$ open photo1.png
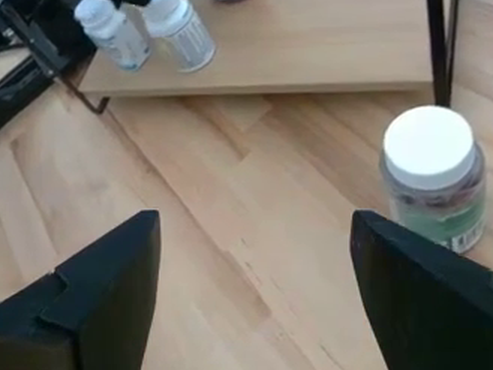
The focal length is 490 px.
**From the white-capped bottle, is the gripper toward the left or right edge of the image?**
right

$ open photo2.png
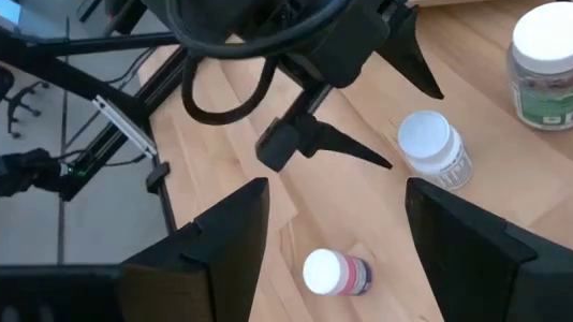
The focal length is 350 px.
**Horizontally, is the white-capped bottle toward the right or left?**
right

